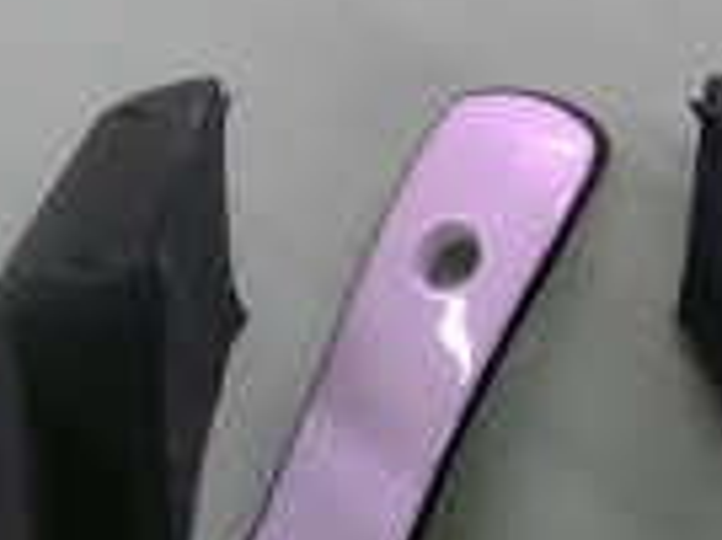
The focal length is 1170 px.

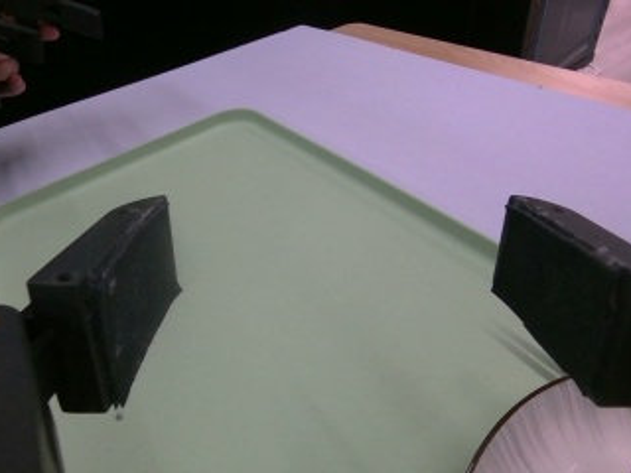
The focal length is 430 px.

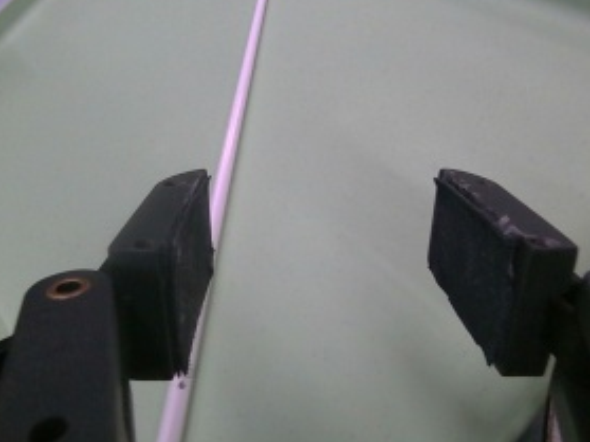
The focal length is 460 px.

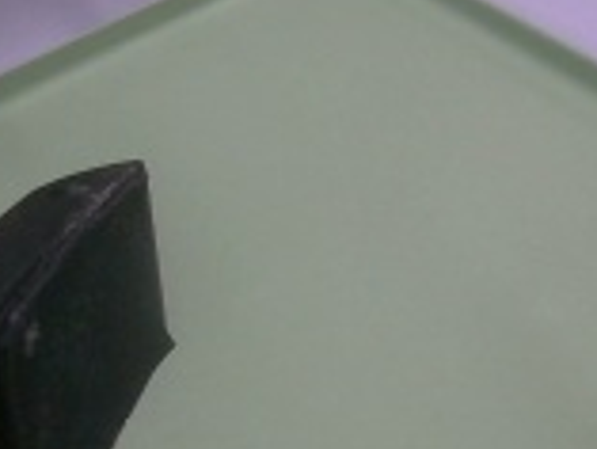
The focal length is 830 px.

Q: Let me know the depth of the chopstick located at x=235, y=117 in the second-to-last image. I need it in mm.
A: roughly 211 mm
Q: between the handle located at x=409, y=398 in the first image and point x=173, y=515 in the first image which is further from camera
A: the handle located at x=409, y=398 in the first image
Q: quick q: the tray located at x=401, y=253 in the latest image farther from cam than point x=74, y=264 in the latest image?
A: yes
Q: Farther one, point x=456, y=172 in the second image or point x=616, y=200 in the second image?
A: point x=456, y=172 in the second image
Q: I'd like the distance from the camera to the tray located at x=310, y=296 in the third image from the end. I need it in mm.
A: roughly 247 mm
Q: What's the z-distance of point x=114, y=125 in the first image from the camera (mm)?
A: roughly 98 mm
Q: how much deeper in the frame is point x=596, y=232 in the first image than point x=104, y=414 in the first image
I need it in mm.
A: roughly 34 mm
